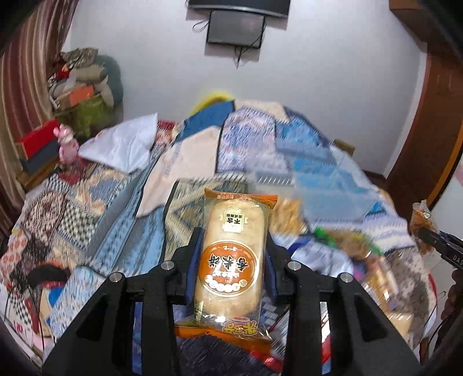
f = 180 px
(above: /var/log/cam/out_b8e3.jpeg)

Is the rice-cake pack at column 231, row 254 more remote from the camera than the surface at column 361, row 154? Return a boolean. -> false
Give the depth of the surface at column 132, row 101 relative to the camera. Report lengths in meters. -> 1.274 metres
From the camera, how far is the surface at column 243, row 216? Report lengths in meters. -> 0.106 metres
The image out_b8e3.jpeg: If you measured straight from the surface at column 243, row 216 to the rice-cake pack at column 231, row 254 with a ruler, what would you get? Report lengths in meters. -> 0.025 metres
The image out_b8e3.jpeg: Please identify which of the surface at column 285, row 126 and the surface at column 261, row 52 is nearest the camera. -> the surface at column 285, row 126
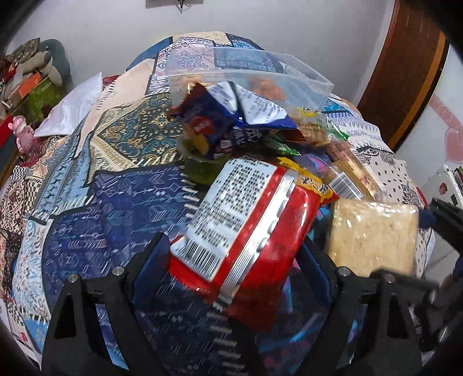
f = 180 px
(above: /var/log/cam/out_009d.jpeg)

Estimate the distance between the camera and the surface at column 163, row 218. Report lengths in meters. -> 0.138 metres
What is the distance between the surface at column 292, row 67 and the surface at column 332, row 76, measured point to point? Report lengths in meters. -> 1.692 metres
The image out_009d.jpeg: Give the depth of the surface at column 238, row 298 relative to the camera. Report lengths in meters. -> 0.090 metres
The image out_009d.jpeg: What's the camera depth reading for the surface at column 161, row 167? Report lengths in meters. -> 0.177 metres
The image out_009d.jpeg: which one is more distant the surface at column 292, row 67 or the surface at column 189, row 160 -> the surface at column 292, row 67
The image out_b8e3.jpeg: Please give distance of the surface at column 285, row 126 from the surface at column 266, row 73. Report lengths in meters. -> 0.890 metres
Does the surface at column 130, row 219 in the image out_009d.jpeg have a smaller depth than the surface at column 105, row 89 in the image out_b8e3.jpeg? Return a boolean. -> true
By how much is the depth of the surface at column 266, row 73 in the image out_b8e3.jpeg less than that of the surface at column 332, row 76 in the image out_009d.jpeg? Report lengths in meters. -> 0.237 metres
